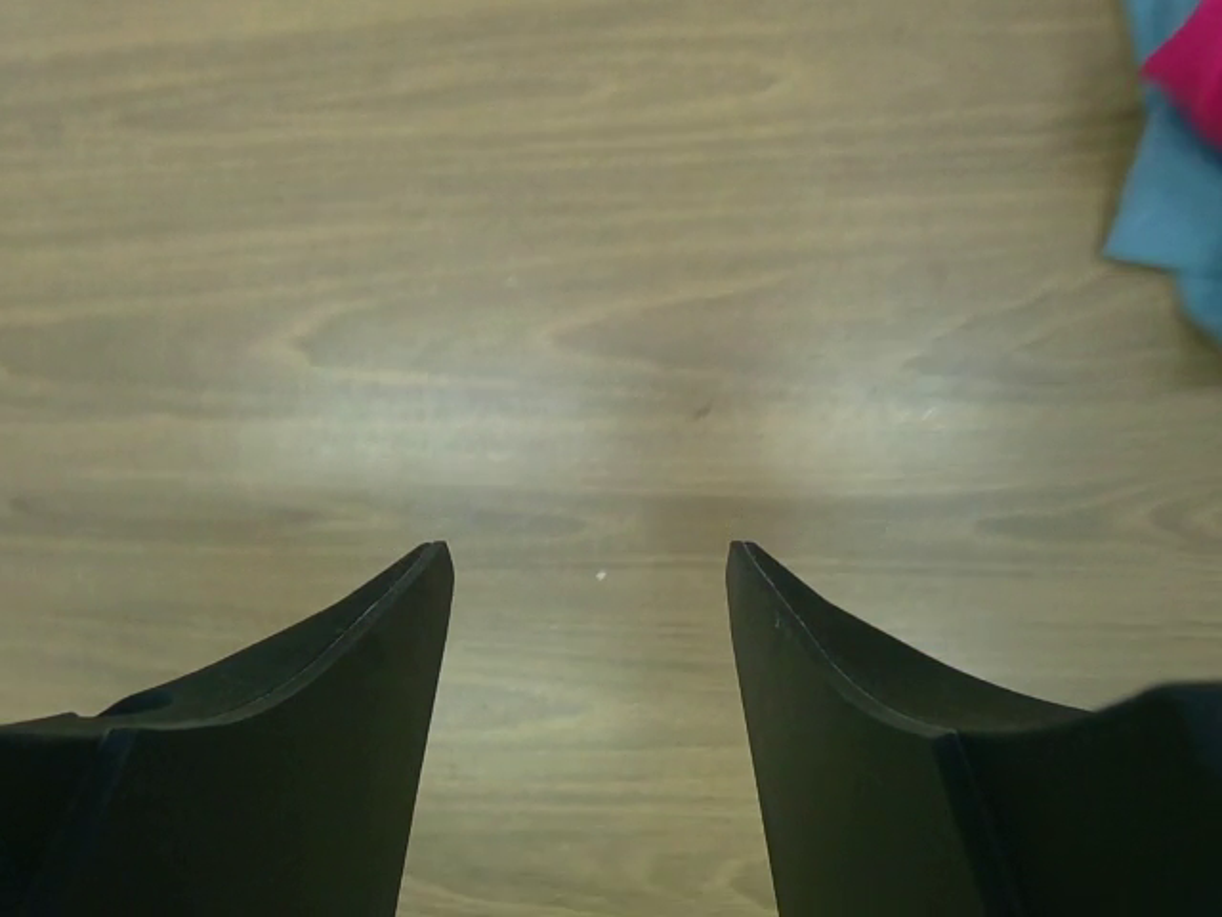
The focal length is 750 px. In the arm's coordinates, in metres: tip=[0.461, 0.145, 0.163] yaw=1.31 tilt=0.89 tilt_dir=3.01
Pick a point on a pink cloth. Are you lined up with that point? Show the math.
Pink cloth: at (1186, 67)
Spot straight below the gripper: (659, 515)
Error right in the picture ≈ 0.157 m
Error up in the picture ≈ 0.130 m
Picture right, in the arm's axes = (cos(yaw), sin(yaw)) = (cos(1.31), sin(1.31)) = (0.258, 0.966)
Picture up, in the arm's axes = (-sin(yaw), cos(yaw)) = (-0.966, 0.258)
Move = error right * picture right + error up * picture up = 0.157 * (0.258, 0.966) + 0.130 * (-0.966, 0.258) = (-0.085, 0.185) m
Goal = tip + move = (0.461, 0.145) + (-0.085, 0.185) = (0.376, 0.330) m
Distance to move = sqrt((-0.085)^2 + 0.185^2) = 0.204 m
Lined up (within 0.02 m)? 0.204 >= 0.02, so no
